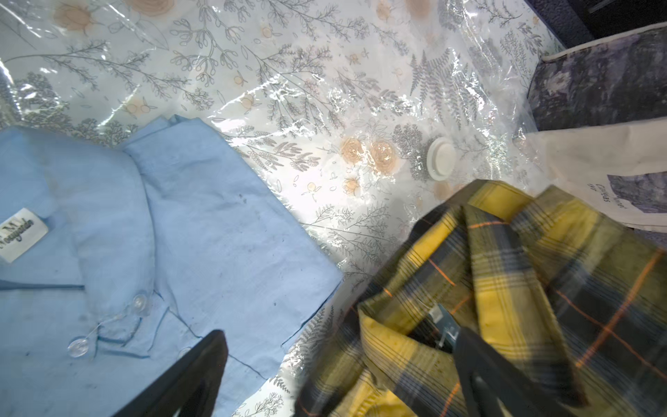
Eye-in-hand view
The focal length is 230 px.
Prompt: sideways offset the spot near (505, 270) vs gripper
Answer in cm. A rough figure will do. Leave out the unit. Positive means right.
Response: +13

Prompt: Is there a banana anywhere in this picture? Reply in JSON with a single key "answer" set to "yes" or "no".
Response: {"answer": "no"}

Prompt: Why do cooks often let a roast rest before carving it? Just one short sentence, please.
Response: Resting helps the meat hold on to its juices when it is cut.

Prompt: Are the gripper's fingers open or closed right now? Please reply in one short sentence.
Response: The gripper is open, with a wide gap between its two dark fingers.

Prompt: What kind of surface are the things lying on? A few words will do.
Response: A shiny, plant-patterned plastic covering

